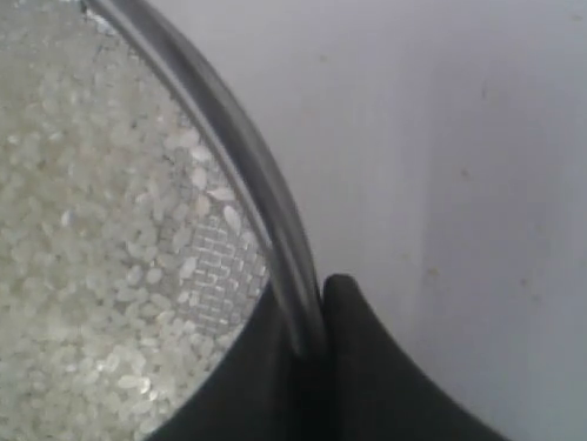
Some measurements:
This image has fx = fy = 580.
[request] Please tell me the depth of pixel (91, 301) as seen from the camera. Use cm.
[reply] 14.5 centimetres.
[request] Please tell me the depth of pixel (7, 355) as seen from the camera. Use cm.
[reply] 14.8 centimetres.
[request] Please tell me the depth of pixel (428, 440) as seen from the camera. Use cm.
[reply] 7.3 centimetres.
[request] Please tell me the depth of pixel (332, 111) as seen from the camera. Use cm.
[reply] 17.3 centimetres.
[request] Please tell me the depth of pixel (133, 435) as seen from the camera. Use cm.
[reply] 14.3 centimetres.
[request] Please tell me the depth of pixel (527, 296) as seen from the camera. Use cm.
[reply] 17.1 centimetres.
